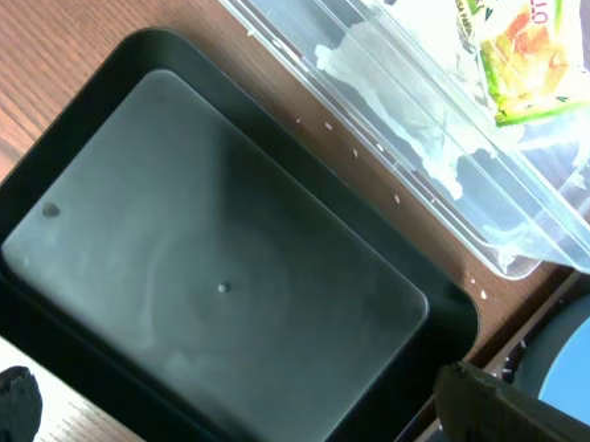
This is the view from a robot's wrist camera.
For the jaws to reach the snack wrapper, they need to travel 16 cm to the right, 7 cm up and 19 cm forward.
